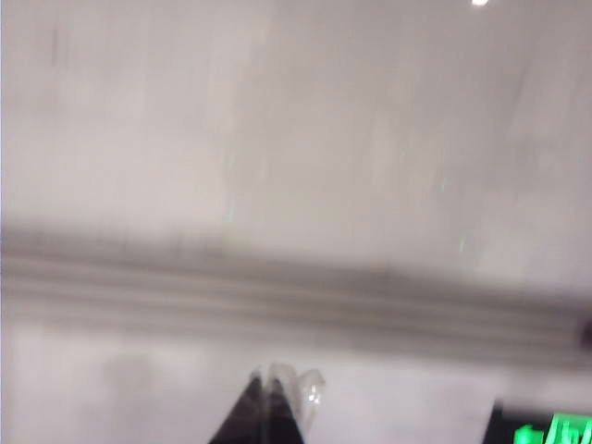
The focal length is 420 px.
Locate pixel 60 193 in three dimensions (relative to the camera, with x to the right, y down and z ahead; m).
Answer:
(-0.231, -0.028, 0.402)

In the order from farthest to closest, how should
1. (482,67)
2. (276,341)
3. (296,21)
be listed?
(276,341)
(482,67)
(296,21)

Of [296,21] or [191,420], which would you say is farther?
[191,420]

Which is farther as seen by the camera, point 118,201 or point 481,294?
point 481,294

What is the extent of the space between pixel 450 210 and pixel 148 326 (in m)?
0.346

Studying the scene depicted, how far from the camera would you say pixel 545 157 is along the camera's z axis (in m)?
0.443

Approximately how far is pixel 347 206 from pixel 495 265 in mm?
187

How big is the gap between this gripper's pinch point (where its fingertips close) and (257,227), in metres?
0.340

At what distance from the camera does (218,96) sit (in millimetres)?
391

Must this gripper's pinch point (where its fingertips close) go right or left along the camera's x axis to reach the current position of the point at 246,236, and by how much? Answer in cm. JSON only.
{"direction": "left", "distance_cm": 5.0}

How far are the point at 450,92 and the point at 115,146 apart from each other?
325 mm

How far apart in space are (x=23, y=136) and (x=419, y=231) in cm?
39.6

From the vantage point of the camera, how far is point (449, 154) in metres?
0.430

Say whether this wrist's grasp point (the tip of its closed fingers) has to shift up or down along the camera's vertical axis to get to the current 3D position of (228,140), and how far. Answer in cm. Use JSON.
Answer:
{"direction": "up", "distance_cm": 11.7}

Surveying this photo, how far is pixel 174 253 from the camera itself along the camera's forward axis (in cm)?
43.0

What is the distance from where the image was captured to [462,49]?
1.315 ft

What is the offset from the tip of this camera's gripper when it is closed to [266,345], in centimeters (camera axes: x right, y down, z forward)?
(-3.2, 10.0, 37.7)

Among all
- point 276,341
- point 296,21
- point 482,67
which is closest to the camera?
point 296,21

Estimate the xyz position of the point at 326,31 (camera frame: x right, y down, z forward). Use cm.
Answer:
(2.0, -17.3, 38.2)

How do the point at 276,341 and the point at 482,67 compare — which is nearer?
the point at 482,67

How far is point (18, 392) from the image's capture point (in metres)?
0.460

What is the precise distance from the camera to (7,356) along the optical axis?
44.4 centimetres

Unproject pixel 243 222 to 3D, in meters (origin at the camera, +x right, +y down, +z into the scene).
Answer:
(-0.061, -0.001, 0.428)

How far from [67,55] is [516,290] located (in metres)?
0.517

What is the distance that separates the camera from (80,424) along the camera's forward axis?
1.575 feet

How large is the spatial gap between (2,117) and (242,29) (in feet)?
0.756

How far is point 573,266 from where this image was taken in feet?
1.596
